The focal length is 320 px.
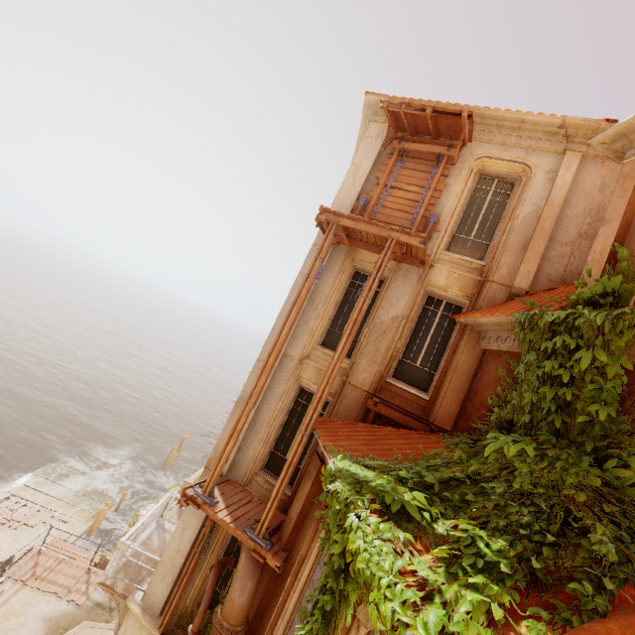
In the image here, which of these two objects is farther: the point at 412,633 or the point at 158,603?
the point at 158,603

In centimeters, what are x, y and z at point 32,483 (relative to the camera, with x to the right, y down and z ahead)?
(-2271, 1323, 2528)

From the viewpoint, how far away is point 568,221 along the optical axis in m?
7.85

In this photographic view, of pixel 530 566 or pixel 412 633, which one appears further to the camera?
pixel 530 566

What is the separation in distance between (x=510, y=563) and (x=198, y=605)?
366 inches

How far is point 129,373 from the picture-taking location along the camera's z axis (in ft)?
212

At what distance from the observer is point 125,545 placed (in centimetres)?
878

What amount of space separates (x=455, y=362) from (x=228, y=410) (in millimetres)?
70260

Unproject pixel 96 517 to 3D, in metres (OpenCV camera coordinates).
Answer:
(-17.23, 15.60, 24.78)

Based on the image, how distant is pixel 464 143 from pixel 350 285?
16.6ft

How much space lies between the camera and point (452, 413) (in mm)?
7578

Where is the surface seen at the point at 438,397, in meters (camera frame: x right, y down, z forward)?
(2.98, 1.97, 7.85)

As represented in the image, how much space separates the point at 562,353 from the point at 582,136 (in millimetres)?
6543

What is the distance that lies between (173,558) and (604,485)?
9.88m

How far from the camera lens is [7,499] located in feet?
73.9

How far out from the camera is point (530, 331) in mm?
5656

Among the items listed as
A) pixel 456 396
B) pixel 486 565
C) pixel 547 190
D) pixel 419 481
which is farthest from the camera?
pixel 547 190

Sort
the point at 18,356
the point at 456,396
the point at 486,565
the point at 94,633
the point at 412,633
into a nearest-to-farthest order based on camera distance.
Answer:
the point at 412,633 < the point at 486,565 < the point at 456,396 < the point at 94,633 < the point at 18,356

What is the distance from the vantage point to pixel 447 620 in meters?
2.46

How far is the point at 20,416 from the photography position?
3475 centimetres

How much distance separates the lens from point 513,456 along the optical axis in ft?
15.2

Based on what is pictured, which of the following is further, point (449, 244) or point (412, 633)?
point (449, 244)

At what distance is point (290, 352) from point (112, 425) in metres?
43.9
